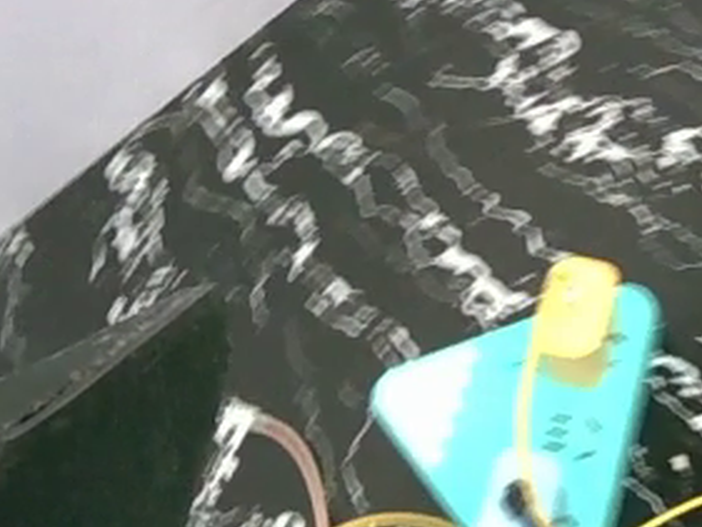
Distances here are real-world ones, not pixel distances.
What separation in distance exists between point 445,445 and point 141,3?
38.7cm

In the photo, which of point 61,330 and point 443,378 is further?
point 61,330

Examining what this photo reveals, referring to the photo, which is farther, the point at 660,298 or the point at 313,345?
the point at 313,345

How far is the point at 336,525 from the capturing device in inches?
19.30

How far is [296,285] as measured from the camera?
577 millimetres

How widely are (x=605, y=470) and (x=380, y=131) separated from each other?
0.278m

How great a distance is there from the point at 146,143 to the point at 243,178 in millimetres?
101

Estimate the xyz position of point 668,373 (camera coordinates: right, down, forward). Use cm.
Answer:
(14.8, 5.2, 44.3)

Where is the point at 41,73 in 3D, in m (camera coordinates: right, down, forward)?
(-0.198, -0.124, 0.662)

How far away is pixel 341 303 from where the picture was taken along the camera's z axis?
1.823 ft

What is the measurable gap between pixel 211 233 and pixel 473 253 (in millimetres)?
184

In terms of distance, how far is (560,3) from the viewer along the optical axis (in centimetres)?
58.9

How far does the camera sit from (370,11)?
66.7cm

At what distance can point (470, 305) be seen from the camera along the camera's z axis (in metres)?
0.513

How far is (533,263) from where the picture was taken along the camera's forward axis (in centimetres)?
50.7

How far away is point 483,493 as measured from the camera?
1.363 feet
